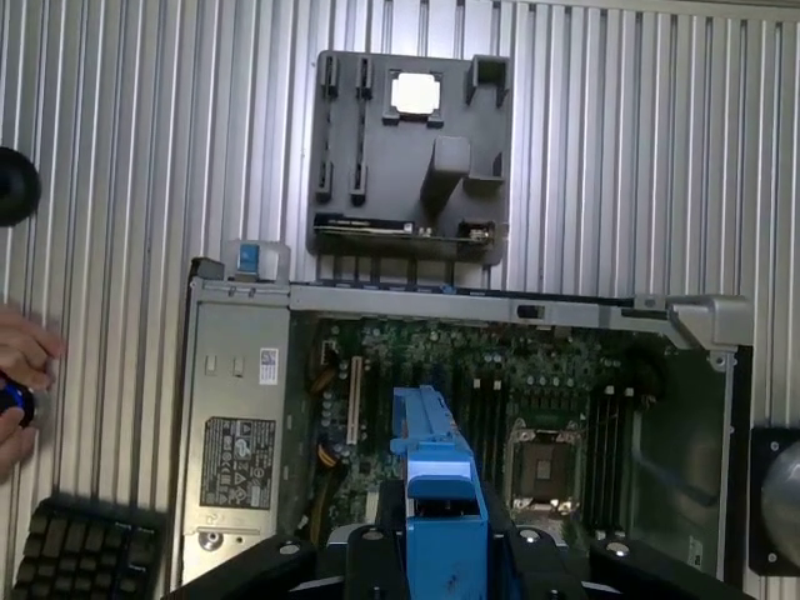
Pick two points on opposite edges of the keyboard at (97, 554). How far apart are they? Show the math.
Actual span ≈ 12.5 cm
Opposite edges: (25, 544), (160, 563)
Apparent span = √((160 − 25)² + (563 − 544)²) = 136 px
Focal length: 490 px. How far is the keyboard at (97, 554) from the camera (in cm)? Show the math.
Distance from the camera = focal length × actual span / apparent span = 490 × 12.5 / 136 = 45.0 cm
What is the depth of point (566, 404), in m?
0.50
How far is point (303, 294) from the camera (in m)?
0.35
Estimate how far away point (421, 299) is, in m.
0.35
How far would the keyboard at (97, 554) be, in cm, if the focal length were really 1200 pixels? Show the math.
Distance from the camera = focal length × actual span / apparent span = 1200 × 12.5 / 136 = 110.3 cm
